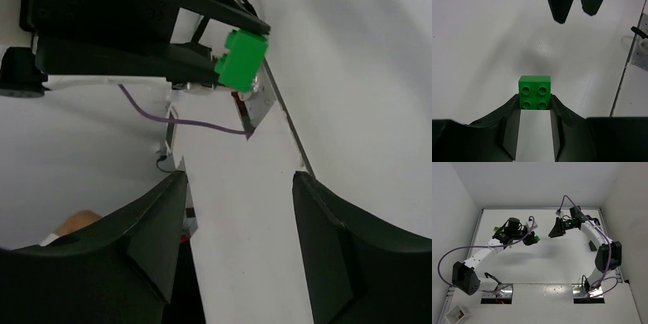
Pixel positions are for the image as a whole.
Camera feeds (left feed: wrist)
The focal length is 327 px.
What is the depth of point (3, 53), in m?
0.197
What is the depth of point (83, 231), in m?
0.080
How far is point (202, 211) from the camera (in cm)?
87.9
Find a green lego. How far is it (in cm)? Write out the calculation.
Location: (242, 59)
Opposite edges: (229, 87), (251, 33)
Size in the image = √((251 − 229)² + (87 − 33)²) = 58 px
True size ≈ 3.4 cm
Depth = focal length × true size / size in the image = 327 × 3.4 / 58 = 19.2 cm
